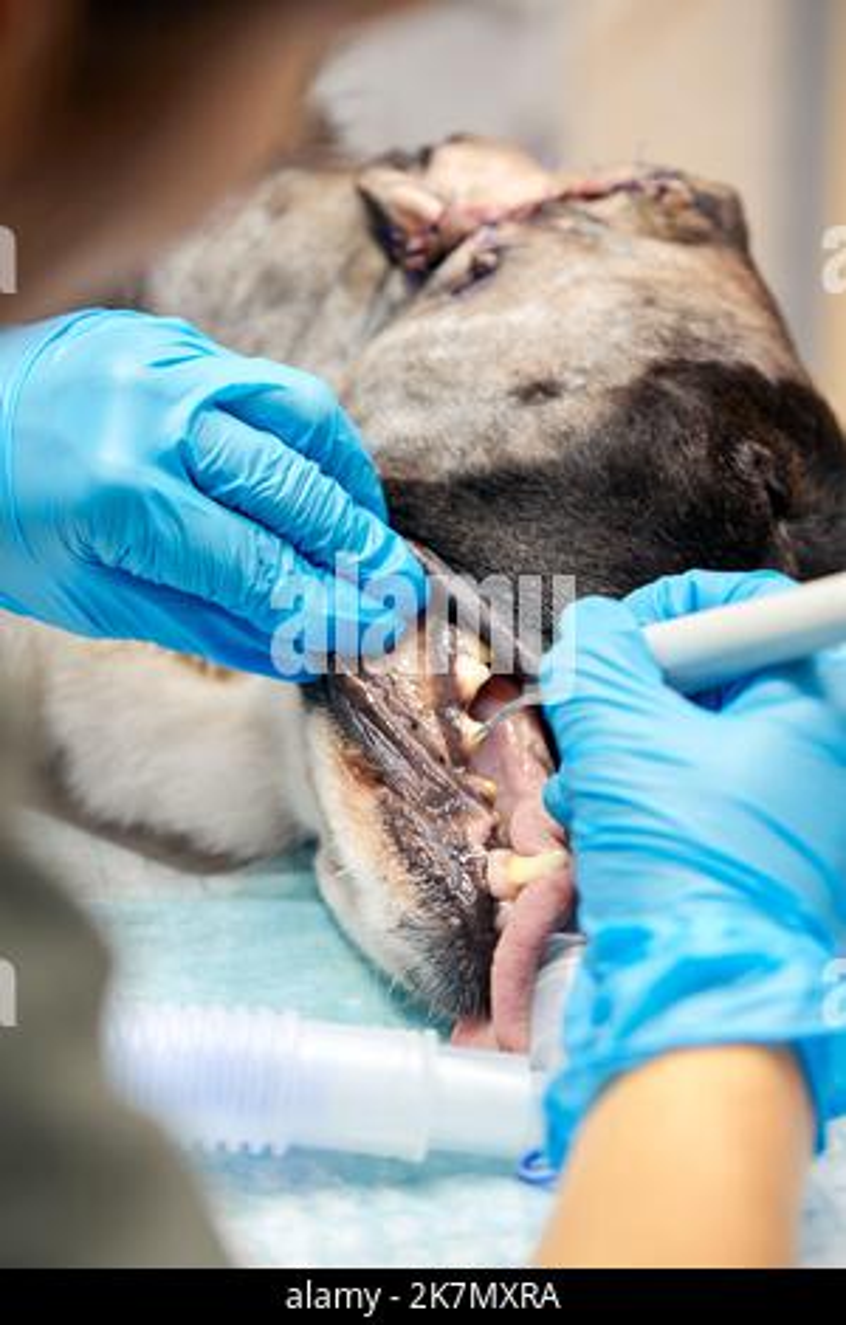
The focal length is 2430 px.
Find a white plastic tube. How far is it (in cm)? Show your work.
Location: (317, 1086)
Opposite edges: (108, 1058), (537, 1114)
Apparent size = √((537 − 108)² + (1114 − 1058)²) = 433 px
Physical size ≈ 10.0 cm
Depth = focal length × physical size / apparent size = 2430 × 10.0 / 433 = 56.1 cm
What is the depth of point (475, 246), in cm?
76.8
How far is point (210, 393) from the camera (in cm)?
59.7
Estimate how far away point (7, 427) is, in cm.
61.3
